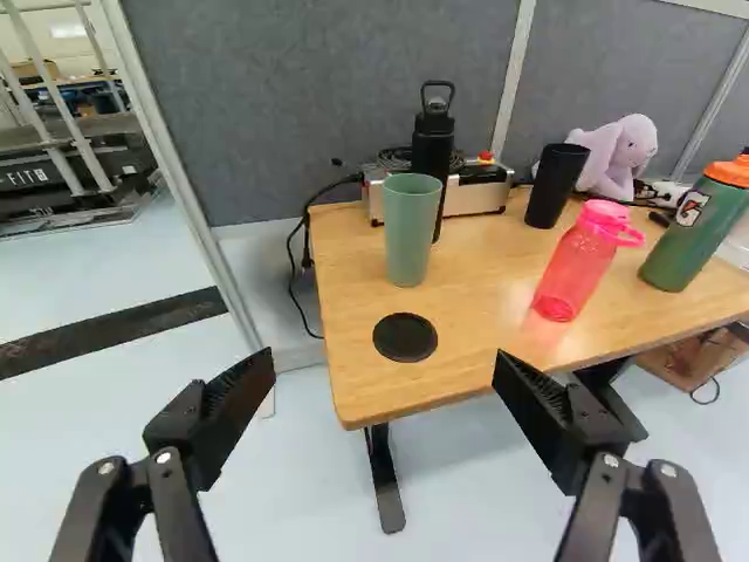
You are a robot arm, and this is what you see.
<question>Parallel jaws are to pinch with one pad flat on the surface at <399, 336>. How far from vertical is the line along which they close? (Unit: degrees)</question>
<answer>1</answer>
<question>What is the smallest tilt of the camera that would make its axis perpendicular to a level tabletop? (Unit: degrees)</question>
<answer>52</answer>
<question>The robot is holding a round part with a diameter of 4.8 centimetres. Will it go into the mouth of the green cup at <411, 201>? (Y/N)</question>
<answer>Y</answer>
